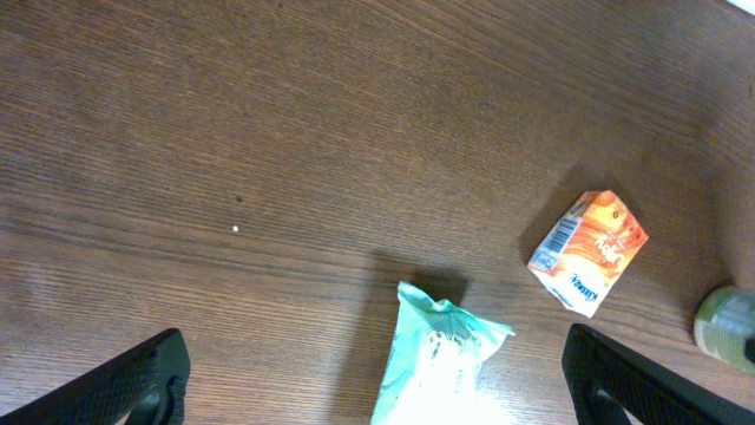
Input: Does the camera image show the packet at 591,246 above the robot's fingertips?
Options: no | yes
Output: yes
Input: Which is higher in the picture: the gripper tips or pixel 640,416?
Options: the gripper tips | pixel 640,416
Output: the gripper tips
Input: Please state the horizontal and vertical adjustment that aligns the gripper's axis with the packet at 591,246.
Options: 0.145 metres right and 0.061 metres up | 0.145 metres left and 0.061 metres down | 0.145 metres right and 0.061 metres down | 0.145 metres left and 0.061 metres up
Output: 0.145 metres right and 0.061 metres down
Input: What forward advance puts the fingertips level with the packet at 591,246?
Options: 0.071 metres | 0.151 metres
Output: 0.151 metres
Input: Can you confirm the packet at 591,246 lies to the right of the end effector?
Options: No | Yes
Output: Yes
